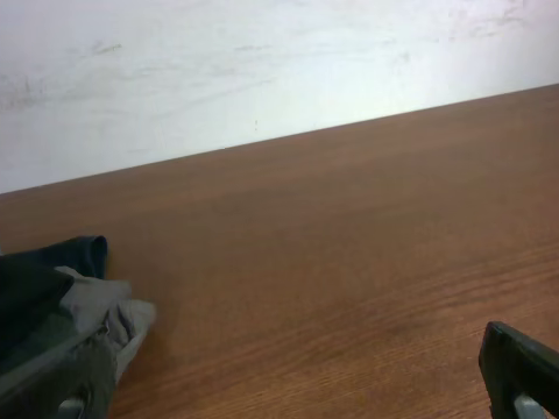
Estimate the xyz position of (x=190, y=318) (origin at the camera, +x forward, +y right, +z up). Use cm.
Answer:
(31.9, -7.4, -9.1)

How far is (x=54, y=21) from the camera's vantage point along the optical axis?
481 mm

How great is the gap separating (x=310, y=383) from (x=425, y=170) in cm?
33.3

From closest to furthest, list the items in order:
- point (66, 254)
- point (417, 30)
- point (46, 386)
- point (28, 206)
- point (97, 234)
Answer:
point (46, 386), point (66, 254), point (97, 234), point (28, 206), point (417, 30)

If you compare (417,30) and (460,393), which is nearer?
(460,393)

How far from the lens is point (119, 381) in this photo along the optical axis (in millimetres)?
277

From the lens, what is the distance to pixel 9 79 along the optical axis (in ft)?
1.643

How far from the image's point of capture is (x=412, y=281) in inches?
12.79

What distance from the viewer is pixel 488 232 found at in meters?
0.367

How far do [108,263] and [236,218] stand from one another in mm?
141

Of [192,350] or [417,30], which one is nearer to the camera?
[192,350]

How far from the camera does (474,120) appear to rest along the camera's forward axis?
60.8cm

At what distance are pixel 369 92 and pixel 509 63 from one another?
28.8cm

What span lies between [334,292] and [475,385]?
4.93 inches

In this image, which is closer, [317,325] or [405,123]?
[317,325]

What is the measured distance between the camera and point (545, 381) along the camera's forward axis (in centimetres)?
6.8

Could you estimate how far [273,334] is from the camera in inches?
11.61

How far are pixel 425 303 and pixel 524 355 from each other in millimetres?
242

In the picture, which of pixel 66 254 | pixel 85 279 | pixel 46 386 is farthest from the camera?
pixel 66 254

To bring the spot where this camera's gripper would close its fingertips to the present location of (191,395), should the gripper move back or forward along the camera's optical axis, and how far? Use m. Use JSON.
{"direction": "forward", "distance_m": 0.166}

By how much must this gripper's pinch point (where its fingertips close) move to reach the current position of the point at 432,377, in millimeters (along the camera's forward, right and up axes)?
(154, 99, -80)

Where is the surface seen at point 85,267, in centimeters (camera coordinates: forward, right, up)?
(37.0, -18.4, -5.5)

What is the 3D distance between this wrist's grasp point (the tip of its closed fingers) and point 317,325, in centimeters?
21.2

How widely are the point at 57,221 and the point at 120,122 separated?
168 mm

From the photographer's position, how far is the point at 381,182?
1.551 feet

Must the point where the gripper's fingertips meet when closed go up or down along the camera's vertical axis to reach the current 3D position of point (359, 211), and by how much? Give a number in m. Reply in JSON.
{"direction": "up", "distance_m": 0.032}

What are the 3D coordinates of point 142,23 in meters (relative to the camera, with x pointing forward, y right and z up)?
(0.505, -0.179, 0.244)
